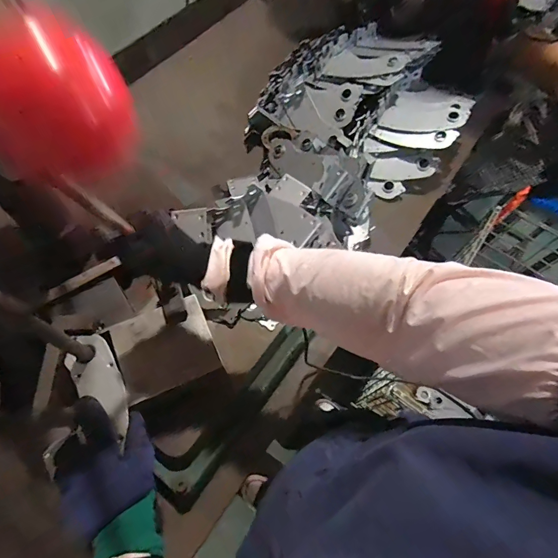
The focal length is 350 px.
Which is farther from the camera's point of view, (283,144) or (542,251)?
(542,251)

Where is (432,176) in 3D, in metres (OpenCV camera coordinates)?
(0.337, -0.223, 0.790)

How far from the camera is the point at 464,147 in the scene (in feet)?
2.848

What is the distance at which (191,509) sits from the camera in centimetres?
53.4

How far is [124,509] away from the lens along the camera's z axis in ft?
1.228

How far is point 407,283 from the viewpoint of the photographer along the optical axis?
1.032 feet

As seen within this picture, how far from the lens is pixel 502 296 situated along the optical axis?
255 mm

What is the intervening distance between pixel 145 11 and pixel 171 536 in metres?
1.617

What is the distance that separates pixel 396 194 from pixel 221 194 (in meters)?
0.381

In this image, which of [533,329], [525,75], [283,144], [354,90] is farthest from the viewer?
[525,75]

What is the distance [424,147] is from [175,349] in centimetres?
66.0

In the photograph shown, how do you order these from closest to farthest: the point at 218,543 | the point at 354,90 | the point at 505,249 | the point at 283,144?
the point at 218,543
the point at 283,144
the point at 354,90
the point at 505,249

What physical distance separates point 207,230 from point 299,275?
29.2 centimetres

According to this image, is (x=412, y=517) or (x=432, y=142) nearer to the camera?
(x=412, y=517)

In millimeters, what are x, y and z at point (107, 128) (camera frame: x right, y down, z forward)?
(-36, -31, 75)

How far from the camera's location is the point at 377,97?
782mm

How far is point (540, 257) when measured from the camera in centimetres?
97.0

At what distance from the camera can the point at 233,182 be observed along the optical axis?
707mm

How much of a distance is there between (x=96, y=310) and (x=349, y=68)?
2.424 ft

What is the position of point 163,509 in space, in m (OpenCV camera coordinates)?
(-0.176, 0.351, 0.525)

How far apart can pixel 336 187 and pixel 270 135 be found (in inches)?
8.88

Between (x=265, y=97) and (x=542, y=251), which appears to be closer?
(x=265, y=97)

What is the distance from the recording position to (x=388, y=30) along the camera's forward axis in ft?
3.481
